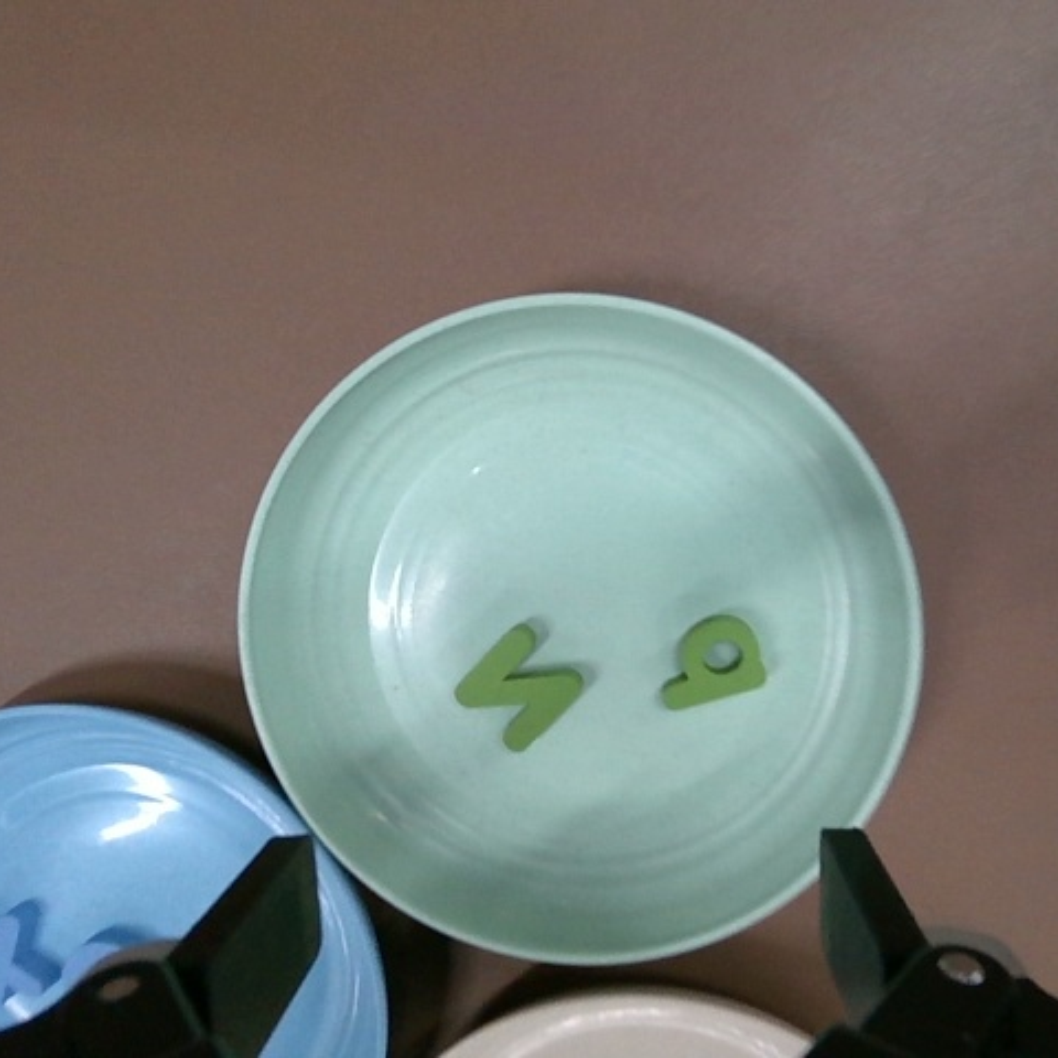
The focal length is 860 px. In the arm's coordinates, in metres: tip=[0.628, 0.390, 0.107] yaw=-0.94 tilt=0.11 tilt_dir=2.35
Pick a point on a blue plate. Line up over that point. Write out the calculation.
Blue plate: pixel (120, 814)
Spot straight below the gripper: (627, 679)
Error right in the picture ≈ -0.175 m
Error up in the picture ≈ -0.052 m
Picture right, in the arm's axes = (cos(yaw), sin(yaw)) = (cos(-0.94), sin(-0.94)) = (0.590, -0.808)
Picture up, in the arm's axes = (-sin(yaw), cos(yaw)) = (0.808, 0.590)
Move = error right * picture right + error up * picture up = -0.175 * (0.590, -0.808) + (-0.052) * (0.808, 0.590) = (-0.145, 0.111) m
Target = tip + move = (0.628, 0.390) + (-0.145, 0.111) = (0.483, 0.501) m
Distance to move = sqrt((-0.145)^2 + 0.111^2) = 0.183 m
Lined up to begin with (within 0.02 m)? 0.183 >= 0.02, so no
